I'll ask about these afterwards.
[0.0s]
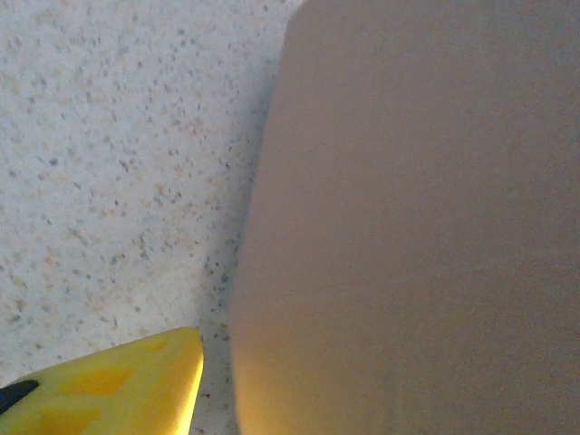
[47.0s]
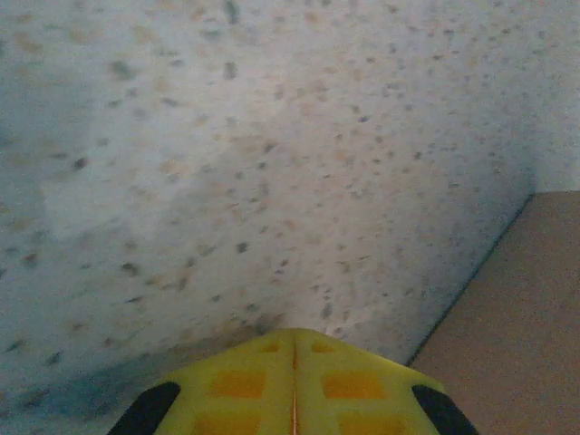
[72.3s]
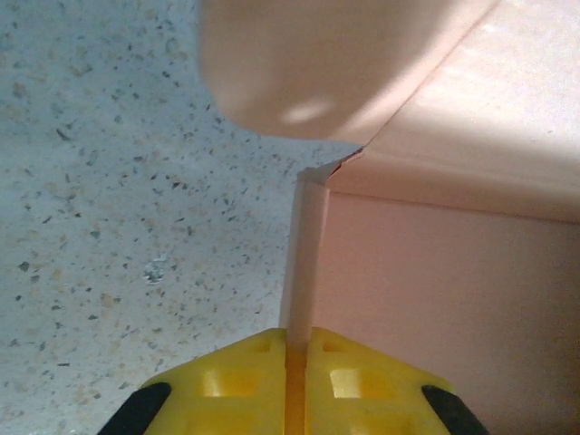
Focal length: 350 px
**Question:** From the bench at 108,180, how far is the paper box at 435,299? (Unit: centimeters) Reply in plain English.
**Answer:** I'd say 12.0 cm.

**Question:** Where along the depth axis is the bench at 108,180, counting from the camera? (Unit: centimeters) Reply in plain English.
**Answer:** 11.0 cm or so.

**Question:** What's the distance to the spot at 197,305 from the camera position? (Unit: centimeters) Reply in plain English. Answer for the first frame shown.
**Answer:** 15.1 cm or so.

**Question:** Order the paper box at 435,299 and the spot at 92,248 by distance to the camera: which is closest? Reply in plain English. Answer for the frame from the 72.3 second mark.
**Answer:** Pretty sure it's the spot at 92,248.

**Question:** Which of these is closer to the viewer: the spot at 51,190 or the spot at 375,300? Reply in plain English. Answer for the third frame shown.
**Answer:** The spot at 51,190 sits closer.

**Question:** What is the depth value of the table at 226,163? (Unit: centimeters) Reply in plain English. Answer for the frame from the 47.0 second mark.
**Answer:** The depth is 8.0 cm.

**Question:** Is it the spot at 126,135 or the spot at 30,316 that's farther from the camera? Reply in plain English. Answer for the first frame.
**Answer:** The spot at 126,135.

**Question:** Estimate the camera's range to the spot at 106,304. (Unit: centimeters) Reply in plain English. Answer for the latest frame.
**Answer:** Roughly 11.4 cm.

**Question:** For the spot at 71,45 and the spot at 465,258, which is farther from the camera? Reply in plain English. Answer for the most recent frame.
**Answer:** I think the spot at 465,258.

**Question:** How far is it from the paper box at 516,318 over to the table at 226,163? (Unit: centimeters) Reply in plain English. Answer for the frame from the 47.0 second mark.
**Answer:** It's about 12.3 cm.

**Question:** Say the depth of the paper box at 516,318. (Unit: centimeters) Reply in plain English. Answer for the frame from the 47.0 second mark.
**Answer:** It's roughly 13.1 cm from the lens.

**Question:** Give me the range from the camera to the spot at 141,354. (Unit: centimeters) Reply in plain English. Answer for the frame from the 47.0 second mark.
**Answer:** 7.5 cm from the camera.

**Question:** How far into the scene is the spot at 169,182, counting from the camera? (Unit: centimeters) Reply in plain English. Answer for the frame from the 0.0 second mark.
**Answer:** 16.9 cm or so.

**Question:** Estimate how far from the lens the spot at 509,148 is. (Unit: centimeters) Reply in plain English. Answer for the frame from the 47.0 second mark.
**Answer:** Roughly 17.1 cm.

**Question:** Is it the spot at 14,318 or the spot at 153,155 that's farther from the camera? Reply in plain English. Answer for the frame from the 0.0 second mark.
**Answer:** I'd go with the spot at 153,155.

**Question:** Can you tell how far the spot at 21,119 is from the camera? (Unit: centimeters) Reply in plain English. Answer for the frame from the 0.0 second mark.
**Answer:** The camera is 15.5 cm from the spot at 21,119.

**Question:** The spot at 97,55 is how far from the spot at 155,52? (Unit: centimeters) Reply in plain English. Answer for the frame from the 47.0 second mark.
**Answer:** Around 1.0 cm, point to point.

